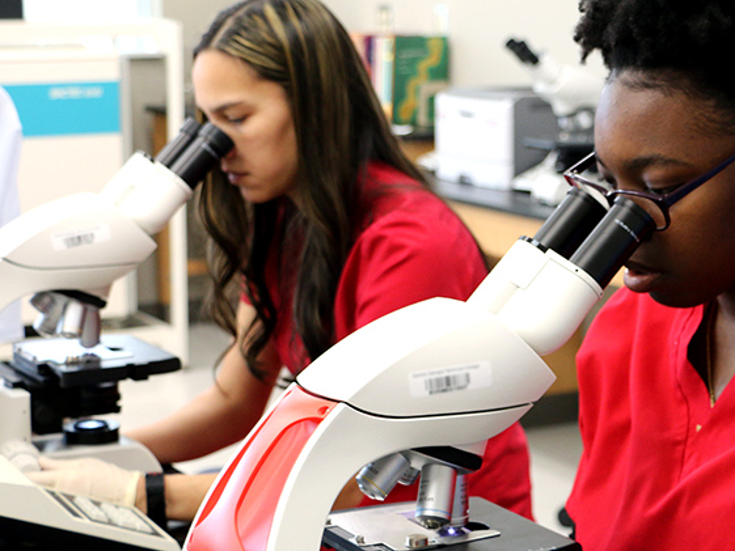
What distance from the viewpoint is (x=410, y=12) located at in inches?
186

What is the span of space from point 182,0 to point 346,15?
77 centimetres

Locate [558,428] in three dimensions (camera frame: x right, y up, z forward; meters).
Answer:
(0.62, -0.50, 3.65)

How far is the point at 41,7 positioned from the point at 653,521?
4983 millimetres

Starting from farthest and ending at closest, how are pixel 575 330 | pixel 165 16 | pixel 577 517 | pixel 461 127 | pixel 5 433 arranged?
pixel 165 16 > pixel 461 127 > pixel 5 433 > pixel 577 517 > pixel 575 330

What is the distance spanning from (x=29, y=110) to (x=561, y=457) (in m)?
2.10

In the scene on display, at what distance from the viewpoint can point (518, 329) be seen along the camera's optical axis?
785 mm

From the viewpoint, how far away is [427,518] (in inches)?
35.2

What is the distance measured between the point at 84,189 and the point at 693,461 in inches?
127

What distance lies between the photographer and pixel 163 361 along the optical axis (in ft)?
4.74

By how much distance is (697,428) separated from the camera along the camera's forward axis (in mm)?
1035

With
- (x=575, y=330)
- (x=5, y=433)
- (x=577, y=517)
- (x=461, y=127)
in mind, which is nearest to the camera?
(x=575, y=330)

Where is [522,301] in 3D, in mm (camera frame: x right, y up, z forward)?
(109, -18, 789)

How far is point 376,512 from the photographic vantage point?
944 millimetres

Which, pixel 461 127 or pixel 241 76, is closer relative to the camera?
pixel 241 76

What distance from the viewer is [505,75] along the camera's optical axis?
13.7ft

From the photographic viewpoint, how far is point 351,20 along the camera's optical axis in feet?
17.1

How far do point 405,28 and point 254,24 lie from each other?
339 cm

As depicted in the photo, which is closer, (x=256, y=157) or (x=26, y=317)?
(x=256, y=157)

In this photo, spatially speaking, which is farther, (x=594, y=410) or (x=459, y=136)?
(x=459, y=136)

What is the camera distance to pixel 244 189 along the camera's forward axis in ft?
5.15

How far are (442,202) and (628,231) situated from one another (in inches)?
29.5

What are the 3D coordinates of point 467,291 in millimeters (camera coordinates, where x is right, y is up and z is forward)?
(131, -21, 1478)
